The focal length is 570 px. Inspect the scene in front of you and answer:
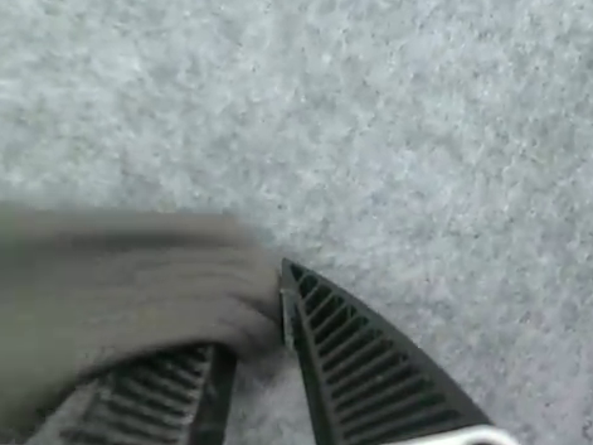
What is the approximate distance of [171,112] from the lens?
0.13 m

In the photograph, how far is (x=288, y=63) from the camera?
0.426 ft

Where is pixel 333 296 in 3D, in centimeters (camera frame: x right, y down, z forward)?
(0.7, 1.5, 11.4)

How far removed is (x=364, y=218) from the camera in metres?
0.13

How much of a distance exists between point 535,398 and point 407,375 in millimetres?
60

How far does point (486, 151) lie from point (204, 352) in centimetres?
8.0

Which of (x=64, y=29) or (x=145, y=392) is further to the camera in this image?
(x=64, y=29)

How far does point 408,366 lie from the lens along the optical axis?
0.10 m

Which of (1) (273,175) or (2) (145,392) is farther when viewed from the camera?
(1) (273,175)

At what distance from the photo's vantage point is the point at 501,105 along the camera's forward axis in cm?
13.6

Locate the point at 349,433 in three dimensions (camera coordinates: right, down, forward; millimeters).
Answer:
(8, 31, 86)

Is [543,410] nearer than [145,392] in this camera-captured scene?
No

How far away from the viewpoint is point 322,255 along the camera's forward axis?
0.433ft

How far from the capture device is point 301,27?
0.13m

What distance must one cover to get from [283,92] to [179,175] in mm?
30

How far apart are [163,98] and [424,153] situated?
61mm

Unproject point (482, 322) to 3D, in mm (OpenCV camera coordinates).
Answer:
(45, 24, 137)

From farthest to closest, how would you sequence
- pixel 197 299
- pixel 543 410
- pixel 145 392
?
pixel 543 410, pixel 197 299, pixel 145 392

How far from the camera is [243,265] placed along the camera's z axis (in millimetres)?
124

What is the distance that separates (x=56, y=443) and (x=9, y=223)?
5.3 cm

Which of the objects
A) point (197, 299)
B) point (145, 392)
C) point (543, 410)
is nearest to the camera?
point (145, 392)

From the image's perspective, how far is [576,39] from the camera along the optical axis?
137mm
